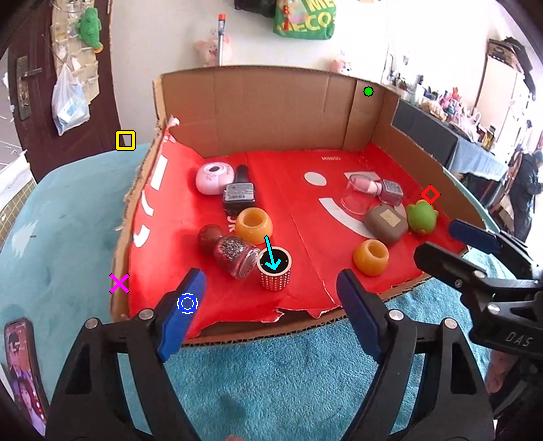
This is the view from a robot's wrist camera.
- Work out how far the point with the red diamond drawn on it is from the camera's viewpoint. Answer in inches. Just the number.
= 9.4
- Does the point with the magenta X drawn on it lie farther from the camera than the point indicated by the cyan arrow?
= Nope.
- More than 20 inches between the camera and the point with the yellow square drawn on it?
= Yep.
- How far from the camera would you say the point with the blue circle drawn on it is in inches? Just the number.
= 3.3
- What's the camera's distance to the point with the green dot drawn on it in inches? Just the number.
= 10.7
